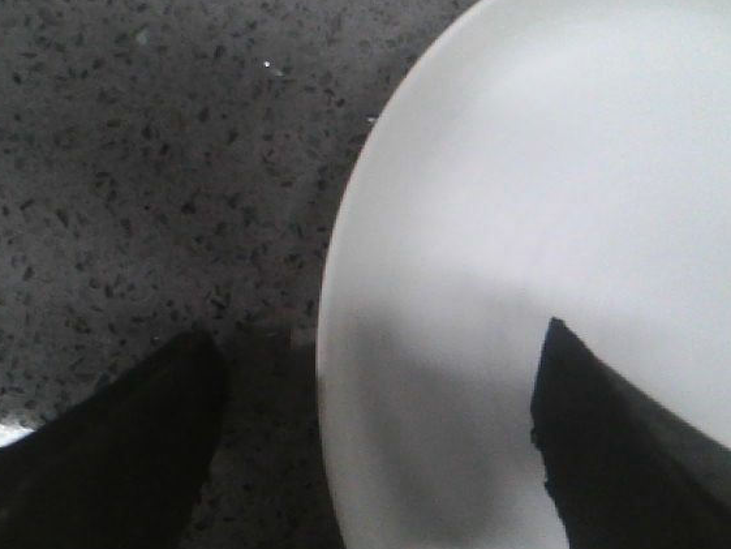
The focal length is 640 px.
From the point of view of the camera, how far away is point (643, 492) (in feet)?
0.27

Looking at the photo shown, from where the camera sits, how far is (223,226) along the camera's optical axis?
0.452ft

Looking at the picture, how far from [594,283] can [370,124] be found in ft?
0.22

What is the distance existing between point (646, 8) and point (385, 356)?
4.10 inches

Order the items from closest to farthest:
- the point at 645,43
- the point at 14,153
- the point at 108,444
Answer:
the point at 108,444, the point at 14,153, the point at 645,43

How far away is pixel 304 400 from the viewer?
0.455 ft

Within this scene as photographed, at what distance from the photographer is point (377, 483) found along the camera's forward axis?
131 millimetres

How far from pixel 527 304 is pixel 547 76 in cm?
5.4

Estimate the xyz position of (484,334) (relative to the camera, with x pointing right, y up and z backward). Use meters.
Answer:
(0.027, -0.014, -0.147)

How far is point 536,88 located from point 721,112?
0.06 meters

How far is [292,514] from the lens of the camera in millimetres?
136

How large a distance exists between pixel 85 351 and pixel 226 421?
0.03 m

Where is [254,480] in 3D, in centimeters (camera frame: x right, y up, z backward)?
(-2.3, -4.2, -13.5)

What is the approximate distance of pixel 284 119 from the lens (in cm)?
14.2

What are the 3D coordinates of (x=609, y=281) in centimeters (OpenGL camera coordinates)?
(5.9, -0.2, -15.5)

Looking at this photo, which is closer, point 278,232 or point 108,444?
point 108,444

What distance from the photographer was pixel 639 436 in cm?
8.5

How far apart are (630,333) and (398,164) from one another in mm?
72

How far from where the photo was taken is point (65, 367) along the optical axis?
129 millimetres

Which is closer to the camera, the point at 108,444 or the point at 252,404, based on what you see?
the point at 108,444

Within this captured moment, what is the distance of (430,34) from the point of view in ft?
0.50

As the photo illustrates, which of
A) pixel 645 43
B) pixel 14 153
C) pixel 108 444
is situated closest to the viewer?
pixel 108 444
